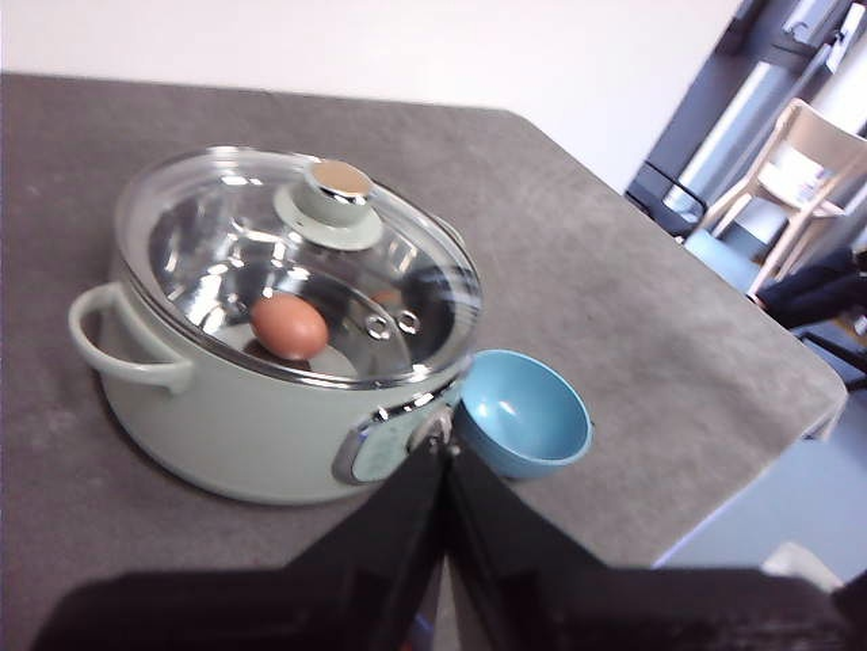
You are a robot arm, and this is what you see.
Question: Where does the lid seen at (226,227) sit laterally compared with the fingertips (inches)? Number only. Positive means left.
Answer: 6.2

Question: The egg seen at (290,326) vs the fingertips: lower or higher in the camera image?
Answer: higher

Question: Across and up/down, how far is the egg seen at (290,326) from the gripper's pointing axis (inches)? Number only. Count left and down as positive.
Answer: (4.2, 3.1)

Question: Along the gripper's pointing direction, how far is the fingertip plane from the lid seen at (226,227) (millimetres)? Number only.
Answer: 330

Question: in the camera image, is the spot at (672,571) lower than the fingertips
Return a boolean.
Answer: true

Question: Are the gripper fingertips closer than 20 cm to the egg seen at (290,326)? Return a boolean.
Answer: false

